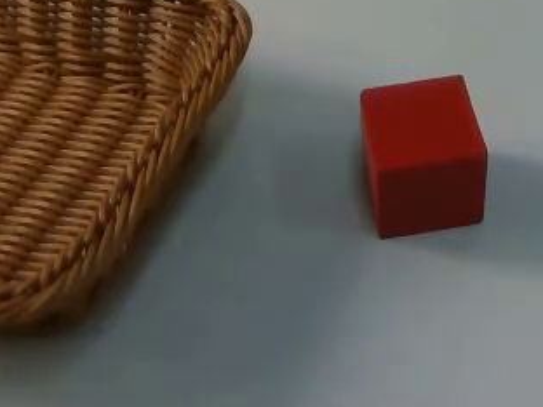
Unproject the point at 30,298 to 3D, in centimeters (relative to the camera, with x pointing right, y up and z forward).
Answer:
(-9.0, -3.5, 40.8)

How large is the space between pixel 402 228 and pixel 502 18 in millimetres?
166

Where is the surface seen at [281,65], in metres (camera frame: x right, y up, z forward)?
(0.005, 0.075, 0.575)

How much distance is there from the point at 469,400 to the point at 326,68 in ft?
0.697

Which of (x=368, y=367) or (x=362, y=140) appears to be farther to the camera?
(x=362, y=140)

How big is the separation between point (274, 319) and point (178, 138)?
0.296 feet

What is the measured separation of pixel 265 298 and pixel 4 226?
0.122 metres

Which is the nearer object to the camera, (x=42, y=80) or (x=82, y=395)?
(x=82, y=395)

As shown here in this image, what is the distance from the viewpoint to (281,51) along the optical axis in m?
0.582

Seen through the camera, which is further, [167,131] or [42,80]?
[42,80]

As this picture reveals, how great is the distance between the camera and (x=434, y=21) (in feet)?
1.924

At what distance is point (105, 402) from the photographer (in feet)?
1.483

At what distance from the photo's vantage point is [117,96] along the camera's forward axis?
548 millimetres

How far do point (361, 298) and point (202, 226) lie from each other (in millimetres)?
86

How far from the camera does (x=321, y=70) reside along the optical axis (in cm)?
57.0

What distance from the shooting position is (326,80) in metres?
0.564

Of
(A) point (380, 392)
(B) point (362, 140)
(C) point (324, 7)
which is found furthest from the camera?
(C) point (324, 7)

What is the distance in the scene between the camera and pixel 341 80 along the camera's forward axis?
1.846 feet

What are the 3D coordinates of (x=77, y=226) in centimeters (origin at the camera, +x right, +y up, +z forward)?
(-8.7, -1.0, 48.7)

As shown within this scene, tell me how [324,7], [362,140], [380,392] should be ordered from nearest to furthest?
[380,392], [362,140], [324,7]

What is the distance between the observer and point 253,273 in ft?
1.598

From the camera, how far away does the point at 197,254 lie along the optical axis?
0.497 meters
